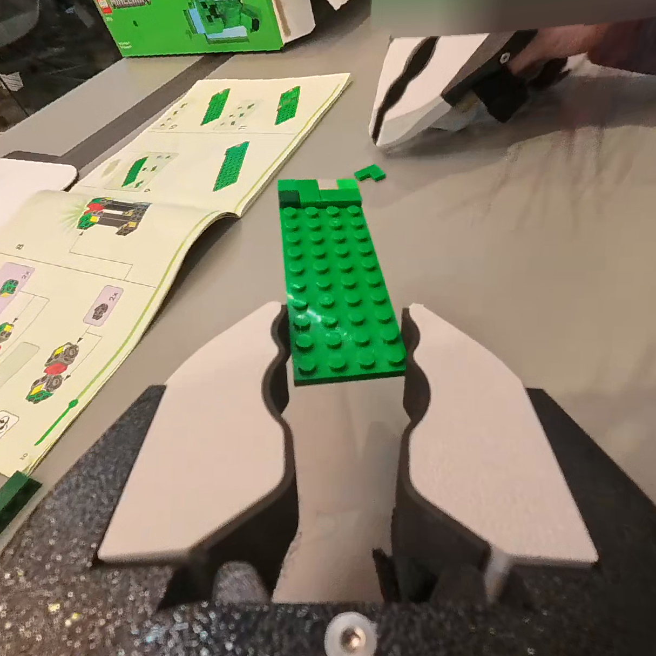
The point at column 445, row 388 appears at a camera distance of 92 mm.
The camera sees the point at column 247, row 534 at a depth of 67 mm.
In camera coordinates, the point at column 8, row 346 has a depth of 264 mm.
